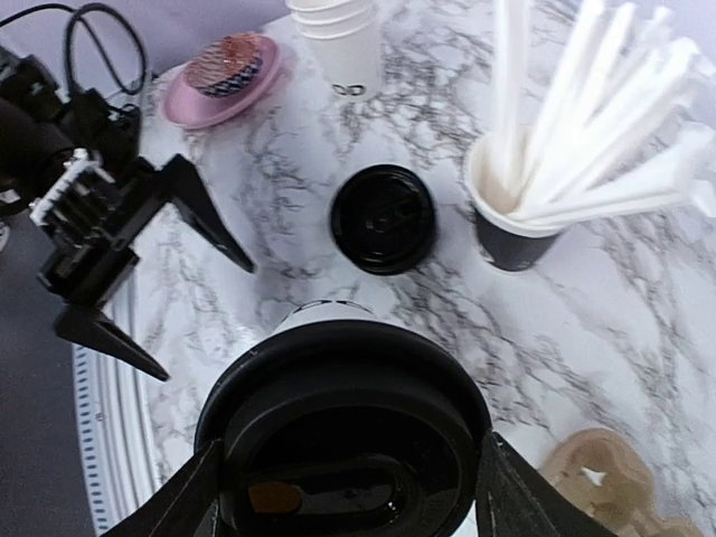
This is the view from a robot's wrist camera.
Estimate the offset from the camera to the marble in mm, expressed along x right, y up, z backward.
(207, -61, -279)
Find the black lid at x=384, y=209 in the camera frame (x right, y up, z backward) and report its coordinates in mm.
(31, 49, -333)
